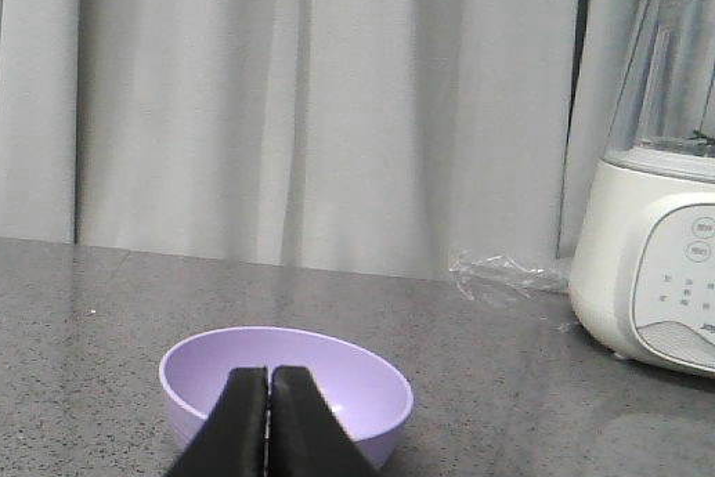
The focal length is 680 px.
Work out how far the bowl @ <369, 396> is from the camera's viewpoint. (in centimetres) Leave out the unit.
39.5

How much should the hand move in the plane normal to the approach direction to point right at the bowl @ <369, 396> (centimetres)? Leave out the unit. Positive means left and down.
(-5.9, 15.1)

